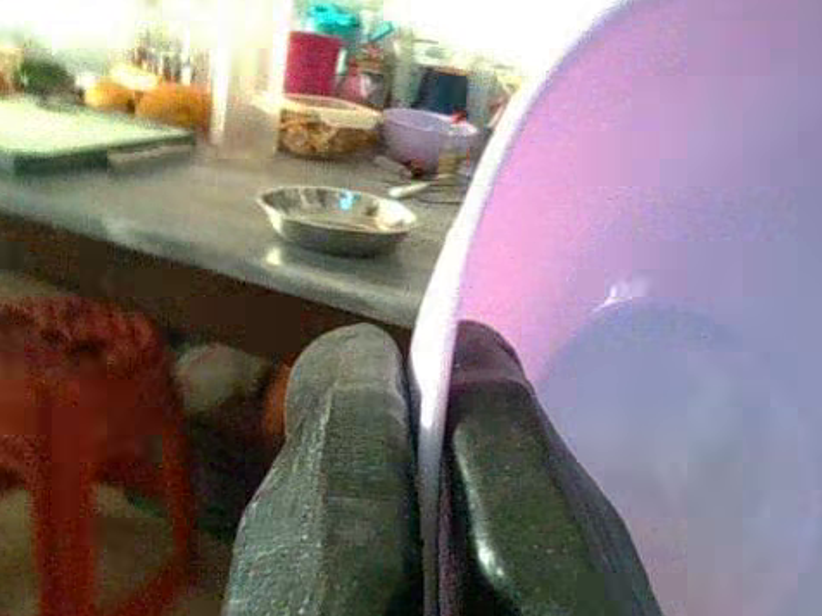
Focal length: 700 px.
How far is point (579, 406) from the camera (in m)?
0.139
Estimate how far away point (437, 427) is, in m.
0.071
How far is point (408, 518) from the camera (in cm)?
6.0
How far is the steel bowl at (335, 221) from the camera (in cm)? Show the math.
True size ≈ 12.5 cm
Edge pixels: (265, 211), (408, 232)
Apparent size = √((408 − 265)² + (232 − 211)²) = 145 px
Distance = focal length × true size ÷ apparent size = 700 × 12.5 ÷ 145 = 60.3 cm
